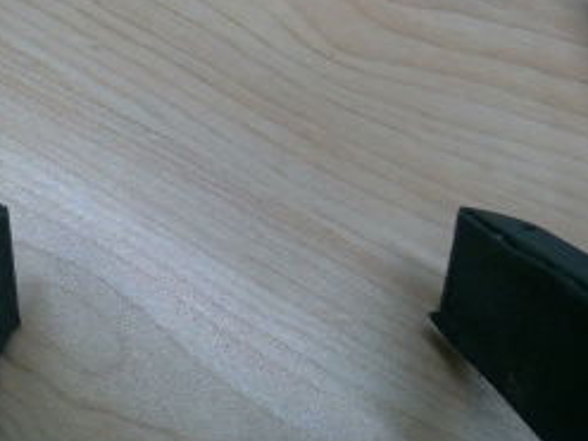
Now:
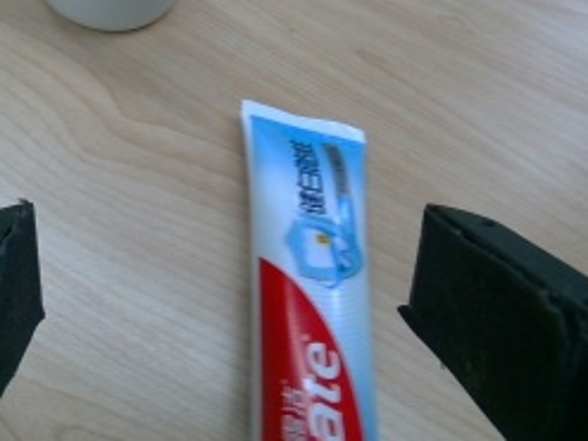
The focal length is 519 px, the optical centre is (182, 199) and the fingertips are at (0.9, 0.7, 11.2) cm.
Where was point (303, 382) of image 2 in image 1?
out of view
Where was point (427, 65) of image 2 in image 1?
out of view
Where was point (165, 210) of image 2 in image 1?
[494, 137]
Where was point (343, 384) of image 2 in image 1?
out of view
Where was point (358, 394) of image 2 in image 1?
out of view
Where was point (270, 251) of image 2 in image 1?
out of view
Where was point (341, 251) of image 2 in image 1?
out of view
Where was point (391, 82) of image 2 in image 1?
out of view
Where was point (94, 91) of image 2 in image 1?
out of view
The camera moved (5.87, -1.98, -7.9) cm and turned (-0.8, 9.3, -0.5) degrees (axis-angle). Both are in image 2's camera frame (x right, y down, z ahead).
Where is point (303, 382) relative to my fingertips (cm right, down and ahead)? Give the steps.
Match in image 1: out of view, so can't triangulate
Estimated depth ≈ 15.3 cm
Right of the camera = (x − centre x) × depth / focal length = (303 − 182) × 15.3 / 519 = 3.6 cm
Down from the camera = (y − centre y) × depth / focal length = (382 − 199) × 15.3 / 519 = 5.4 cm
Offset = (right, down, depth) − fingertips = (3.6, 5.4, 15.3) − (0.9, 0.7, 11.2) = (2.7, 4.7, 4.1) cm
Between the fingers? no
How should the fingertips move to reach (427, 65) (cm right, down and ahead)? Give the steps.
Match in image 1: out of view, so can't triangulate
Estimated depth ≈ 26.7 cm
Right of the camera = (x − centre x) × depth / focal length = (427 − 182) × 26.7 / 519 = 12.6 cm
Down from the camera = (y − centre y) × depth / focal length = (65 − 199) × 26.7 / 519 = -6.9 cm
Offset = (right, down, depth) − fingertips = (12.6, -6.9, 26.7) − (0.9, 0.7, 11.2) = (11.7, -7.6, 15.5) cm
Between the fingers? no
